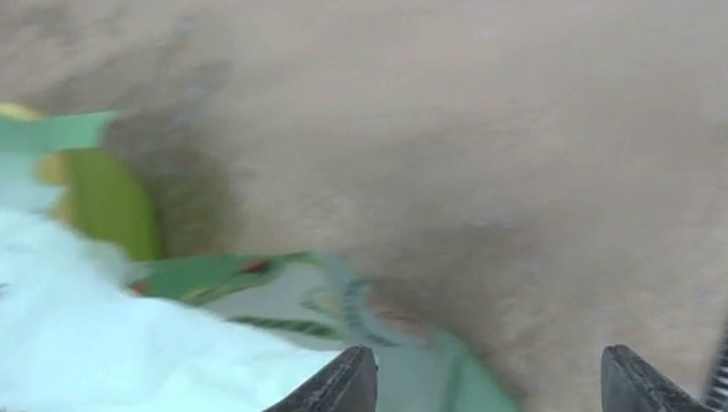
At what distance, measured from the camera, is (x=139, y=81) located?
22.23 inches

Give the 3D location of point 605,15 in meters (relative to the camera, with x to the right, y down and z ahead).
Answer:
(0.127, -0.101, 0.365)

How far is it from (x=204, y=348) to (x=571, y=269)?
211 millimetres

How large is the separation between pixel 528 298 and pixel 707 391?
10.4cm

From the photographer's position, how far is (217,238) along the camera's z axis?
49.7 centimetres

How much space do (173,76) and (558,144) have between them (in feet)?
0.98

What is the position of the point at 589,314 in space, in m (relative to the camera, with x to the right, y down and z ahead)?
(0.115, 0.055, 0.342)

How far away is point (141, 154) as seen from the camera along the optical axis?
0.55m

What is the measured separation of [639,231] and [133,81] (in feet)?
1.30

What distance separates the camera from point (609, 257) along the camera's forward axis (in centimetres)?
34.2

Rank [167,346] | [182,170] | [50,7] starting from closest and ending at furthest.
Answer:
1. [167,346]
2. [182,170]
3. [50,7]

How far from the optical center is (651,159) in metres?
0.34

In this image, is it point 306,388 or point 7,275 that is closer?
point 306,388

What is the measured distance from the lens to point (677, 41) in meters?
0.34

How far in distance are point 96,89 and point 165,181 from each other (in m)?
0.11

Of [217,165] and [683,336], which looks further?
[217,165]

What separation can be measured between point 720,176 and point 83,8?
506 mm

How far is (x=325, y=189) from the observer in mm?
452

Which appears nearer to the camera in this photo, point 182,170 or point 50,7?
point 182,170

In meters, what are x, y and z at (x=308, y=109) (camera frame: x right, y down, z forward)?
(-0.033, -0.060, 0.470)

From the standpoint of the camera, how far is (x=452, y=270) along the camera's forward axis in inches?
15.44

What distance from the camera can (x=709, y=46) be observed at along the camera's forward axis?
33.1cm

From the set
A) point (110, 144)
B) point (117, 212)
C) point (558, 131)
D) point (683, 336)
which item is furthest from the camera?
point (110, 144)
